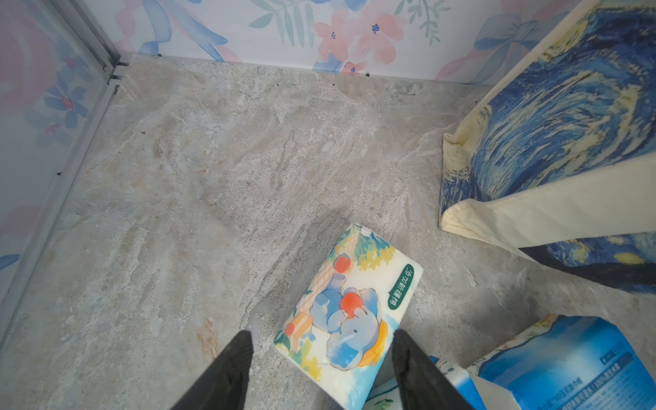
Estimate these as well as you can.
**is the surface at <269, 171> behind the surface at <308, 99> depth-wise
Yes or no?**
No.

**Quick one: the surface at <511, 277> or the surface at <424, 43>, which is farther out from the camera?**
Between the surface at <424, 43> and the surface at <511, 277>, the greater distance from the camera belongs to the surface at <424, 43>.

**Estimate the camera's range to the surface at <398, 69>.**
The image puts the surface at <398, 69> at a depth of 42.1 cm.

**How far is the surface at <201, 59> from me, looking through this camera?**
From the lens, the surface at <201, 59> is about 39.4 cm away.

**What's the camera depth reading for the surface at <266, 255>?**
The estimated depth of the surface at <266, 255> from the camera is 27.8 cm.

**Please estimate how far the surface at <511, 277> lies from the surface at <308, 99>.**
Straight-line distance, the surface at <511, 277> to the surface at <308, 99>: 37.3 cm.

**Calculate the distance from the surface at <266, 255> to the surface at <269, 171>.**
The Euclidean distance from the surface at <266, 255> to the surface at <269, 171> measures 11.0 cm.

